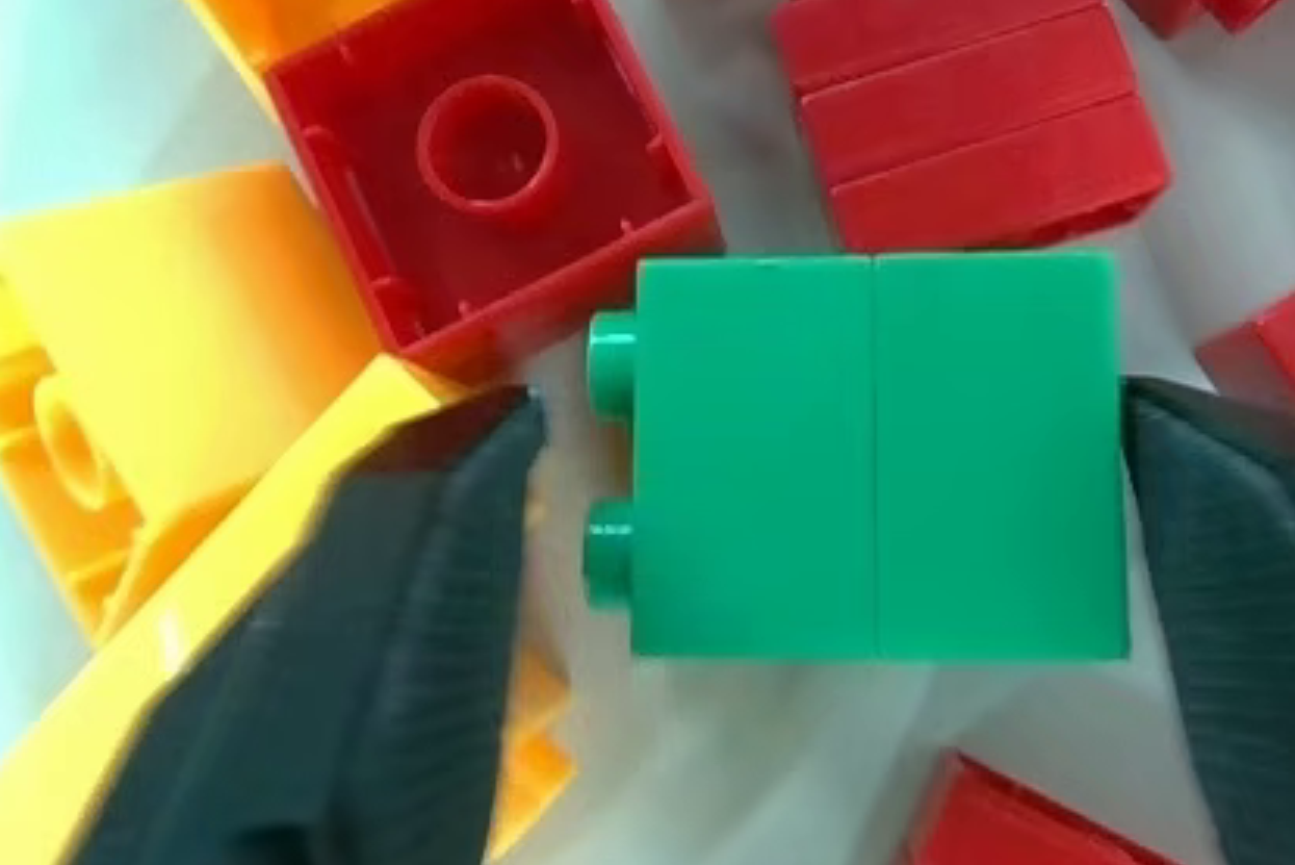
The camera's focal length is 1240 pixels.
How much is the width of the green block? (in m) Just the number. 0.039
Quick one: depth of the green block? (in m) Just the number. 0.097
